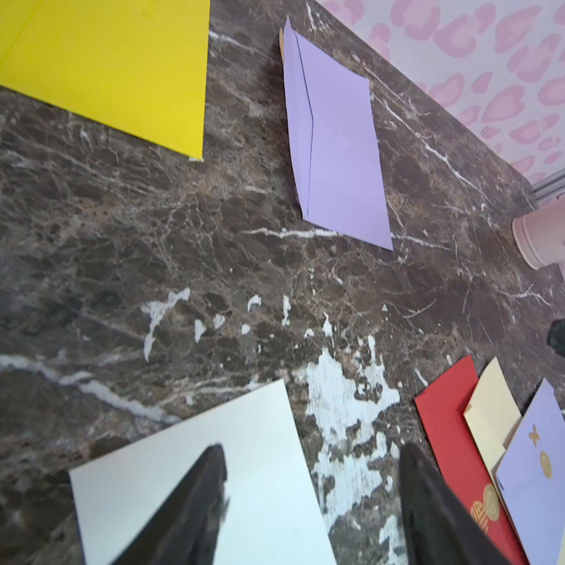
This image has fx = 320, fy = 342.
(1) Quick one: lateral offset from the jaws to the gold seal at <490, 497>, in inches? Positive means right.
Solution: 6.4
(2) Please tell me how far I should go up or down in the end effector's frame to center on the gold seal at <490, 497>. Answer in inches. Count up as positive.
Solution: -8.1
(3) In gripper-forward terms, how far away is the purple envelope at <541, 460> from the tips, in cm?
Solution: 16.8
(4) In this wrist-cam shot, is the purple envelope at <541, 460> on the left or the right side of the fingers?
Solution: right
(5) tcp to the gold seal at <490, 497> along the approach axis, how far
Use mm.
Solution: 110
